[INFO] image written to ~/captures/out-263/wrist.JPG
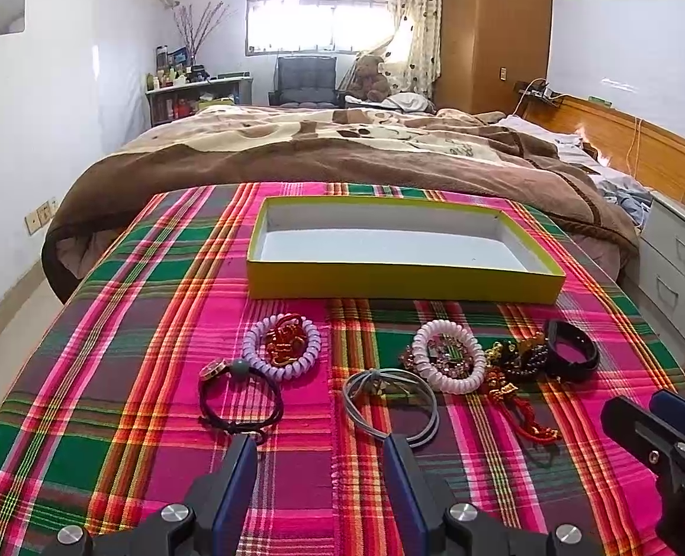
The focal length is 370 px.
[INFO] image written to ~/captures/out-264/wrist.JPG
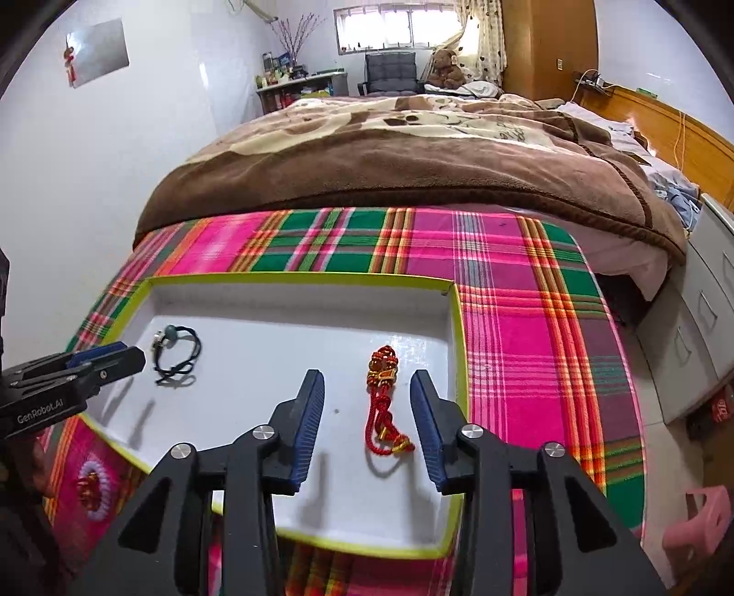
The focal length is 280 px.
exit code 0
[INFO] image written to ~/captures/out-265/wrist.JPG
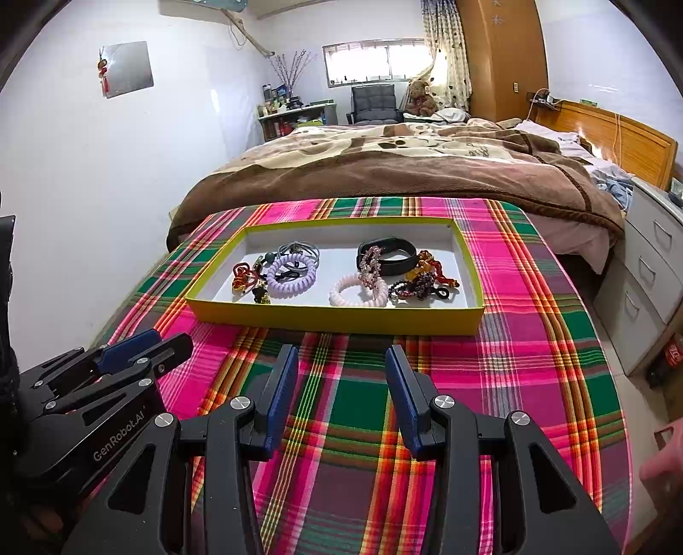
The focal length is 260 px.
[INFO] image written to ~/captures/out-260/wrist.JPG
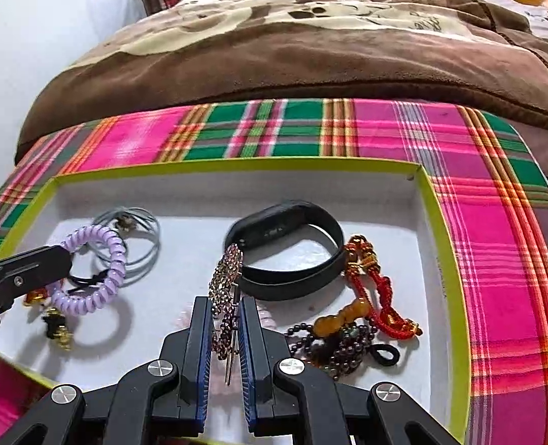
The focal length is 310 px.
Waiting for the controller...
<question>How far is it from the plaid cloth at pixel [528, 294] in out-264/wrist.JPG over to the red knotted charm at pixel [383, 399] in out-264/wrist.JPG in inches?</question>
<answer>~5.6 in</answer>
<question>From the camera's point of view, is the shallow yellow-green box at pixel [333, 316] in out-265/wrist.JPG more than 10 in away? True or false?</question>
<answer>false</answer>
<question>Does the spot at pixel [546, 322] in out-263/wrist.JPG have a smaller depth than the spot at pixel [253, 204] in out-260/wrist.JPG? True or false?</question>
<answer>false</answer>
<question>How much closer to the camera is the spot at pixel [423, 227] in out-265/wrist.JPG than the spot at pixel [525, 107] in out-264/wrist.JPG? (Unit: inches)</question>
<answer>22.1 in</answer>
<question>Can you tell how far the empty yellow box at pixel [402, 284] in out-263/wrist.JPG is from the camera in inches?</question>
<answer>~11.2 in</answer>
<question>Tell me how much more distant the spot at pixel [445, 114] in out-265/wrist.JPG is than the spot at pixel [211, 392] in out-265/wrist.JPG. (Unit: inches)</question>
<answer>~72.0 in</answer>
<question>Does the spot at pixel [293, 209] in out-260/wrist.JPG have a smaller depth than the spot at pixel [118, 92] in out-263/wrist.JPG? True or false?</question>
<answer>true</answer>
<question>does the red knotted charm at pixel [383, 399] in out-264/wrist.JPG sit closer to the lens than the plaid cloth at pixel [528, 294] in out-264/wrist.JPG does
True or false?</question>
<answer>true</answer>
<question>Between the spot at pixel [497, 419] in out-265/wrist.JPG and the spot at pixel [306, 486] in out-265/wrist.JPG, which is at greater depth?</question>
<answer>the spot at pixel [306, 486] in out-265/wrist.JPG</answer>
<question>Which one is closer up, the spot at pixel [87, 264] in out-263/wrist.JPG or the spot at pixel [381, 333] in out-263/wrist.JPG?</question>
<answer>the spot at pixel [381, 333] in out-263/wrist.JPG</answer>
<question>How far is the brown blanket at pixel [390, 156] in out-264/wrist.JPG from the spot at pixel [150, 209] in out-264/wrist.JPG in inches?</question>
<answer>~28.4 in</answer>
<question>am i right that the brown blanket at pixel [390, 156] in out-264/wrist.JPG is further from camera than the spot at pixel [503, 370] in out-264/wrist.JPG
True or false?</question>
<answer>true</answer>
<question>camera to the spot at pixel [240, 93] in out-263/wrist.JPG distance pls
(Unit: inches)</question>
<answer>~97.8 in</answer>
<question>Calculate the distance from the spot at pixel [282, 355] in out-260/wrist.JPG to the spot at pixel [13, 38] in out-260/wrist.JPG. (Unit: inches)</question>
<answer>~71.8 in</answer>
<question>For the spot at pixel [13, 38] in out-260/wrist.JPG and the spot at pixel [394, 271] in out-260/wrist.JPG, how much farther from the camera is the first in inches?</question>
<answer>~30.9 in</answer>
